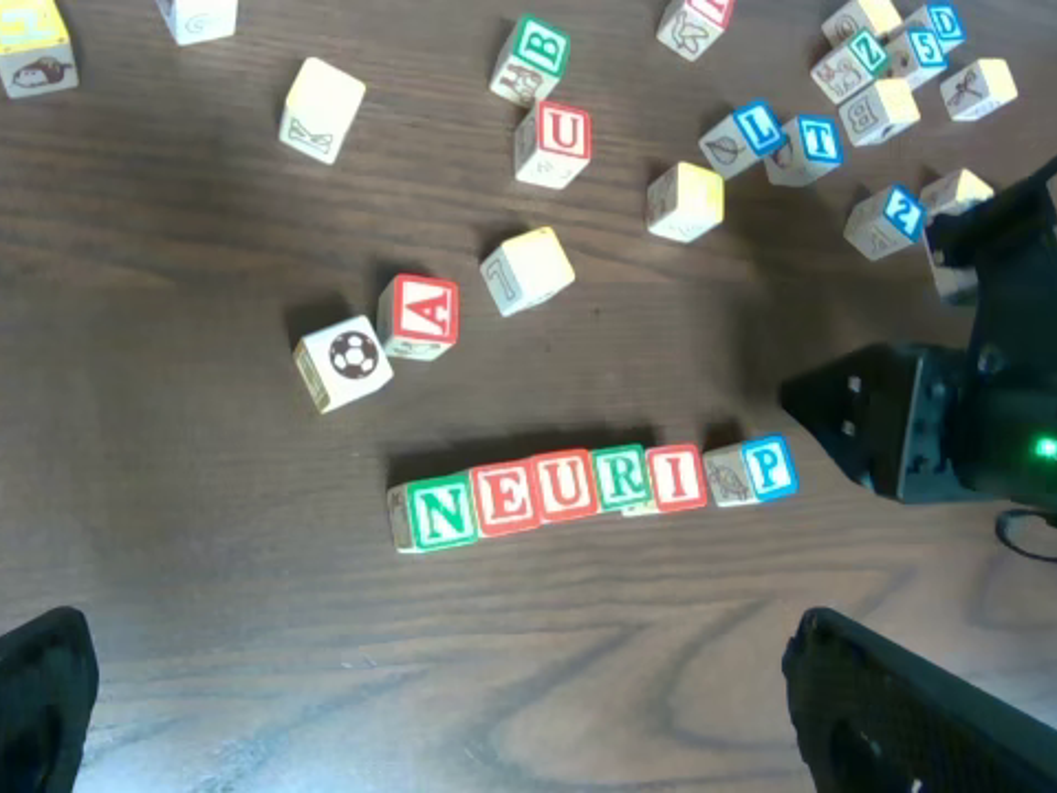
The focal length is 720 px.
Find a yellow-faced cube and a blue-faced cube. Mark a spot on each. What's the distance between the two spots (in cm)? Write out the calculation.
Yellow-faced cube: pixel (685, 190), depth ≈ 38.5 cm
Blue-faced cube: pixel (809, 157), depth ≈ 42.4 cm
Difference in the image plane ≈ 9.3 cm
Depth difference = 42.4 - 38.5 = 3.9 cm
Distance = √(difference in the image plane² + depth difference²) = √(9.3² + 3.9²) = 10.1 cm
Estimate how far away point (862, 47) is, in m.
0.462
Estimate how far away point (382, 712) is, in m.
0.306
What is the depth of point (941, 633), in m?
0.418
